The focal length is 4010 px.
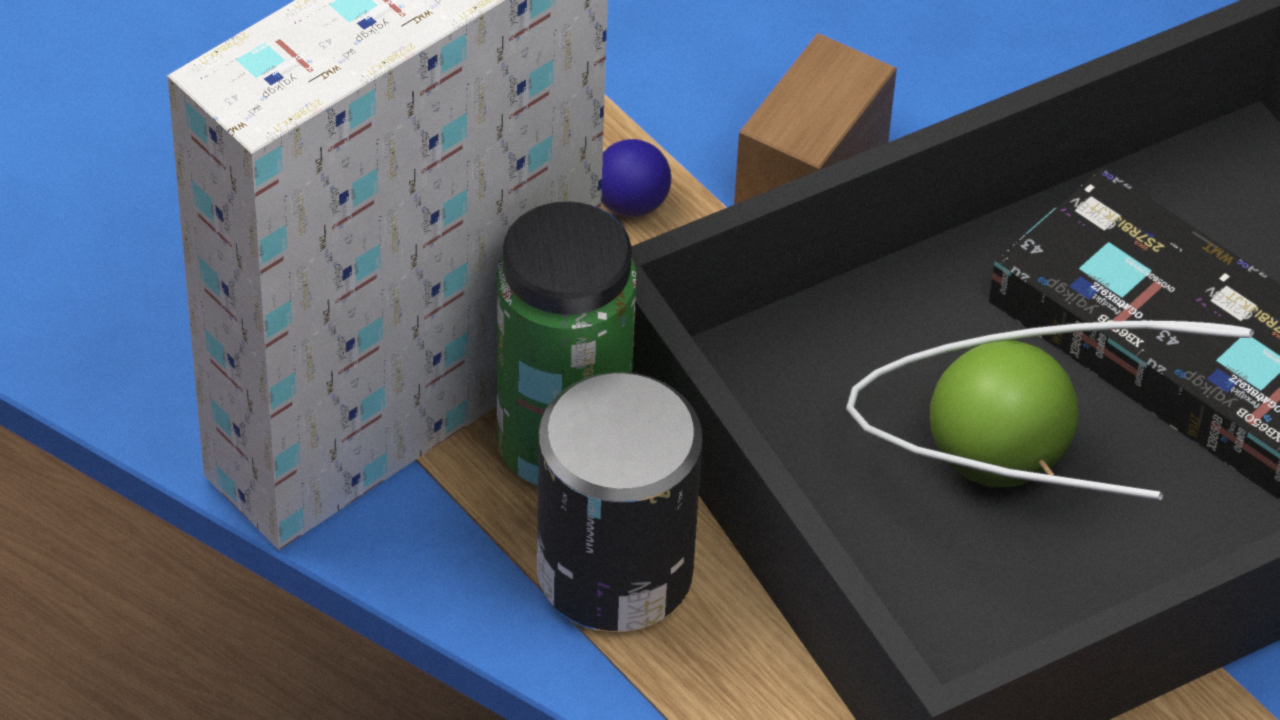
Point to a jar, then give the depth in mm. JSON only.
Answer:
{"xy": [558, 316], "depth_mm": 1826}

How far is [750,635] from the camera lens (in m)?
1.877

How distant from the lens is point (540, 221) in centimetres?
184.0

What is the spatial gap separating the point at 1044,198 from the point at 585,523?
36.9 cm

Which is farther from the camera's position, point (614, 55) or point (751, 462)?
point (614, 55)

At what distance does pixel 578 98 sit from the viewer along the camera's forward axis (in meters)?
1.833

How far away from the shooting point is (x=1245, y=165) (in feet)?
6.788

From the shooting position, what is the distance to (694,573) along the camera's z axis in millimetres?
1899

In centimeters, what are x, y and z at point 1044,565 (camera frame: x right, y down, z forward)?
(19.2, 9.8, 190.4)

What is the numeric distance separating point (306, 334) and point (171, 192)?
27.2 cm

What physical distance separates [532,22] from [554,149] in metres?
0.095

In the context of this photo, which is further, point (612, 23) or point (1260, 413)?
point (612, 23)

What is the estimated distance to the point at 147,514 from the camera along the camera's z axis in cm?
270.8

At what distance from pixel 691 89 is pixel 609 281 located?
30.2 cm

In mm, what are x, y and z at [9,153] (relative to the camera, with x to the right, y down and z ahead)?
(-324, -106, 2057)

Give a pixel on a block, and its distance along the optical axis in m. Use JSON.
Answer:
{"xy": [815, 117], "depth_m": 2.003}

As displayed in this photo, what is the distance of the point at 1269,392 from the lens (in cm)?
193.2

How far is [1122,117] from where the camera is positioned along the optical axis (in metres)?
2.042

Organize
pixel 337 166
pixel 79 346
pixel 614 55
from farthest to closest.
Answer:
pixel 614 55 > pixel 79 346 > pixel 337 166
